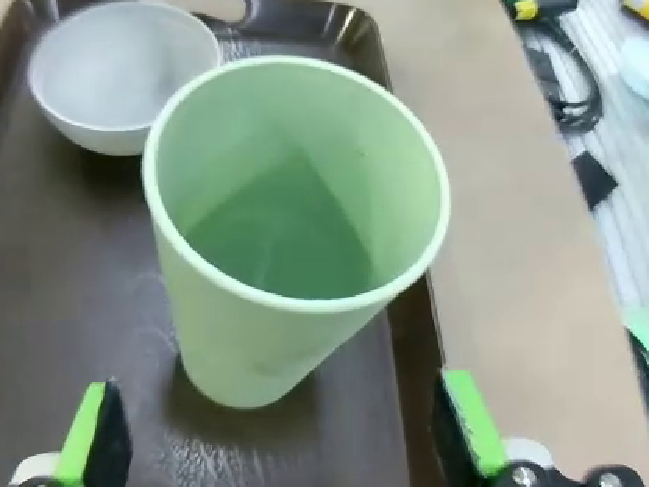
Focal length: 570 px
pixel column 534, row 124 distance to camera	443 millimeters.
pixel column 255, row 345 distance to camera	167 millimeters.
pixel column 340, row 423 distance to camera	282 millimeters.
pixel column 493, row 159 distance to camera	410 millimeters.
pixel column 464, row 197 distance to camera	385 millimeters.
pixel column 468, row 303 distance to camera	343 millimeters.
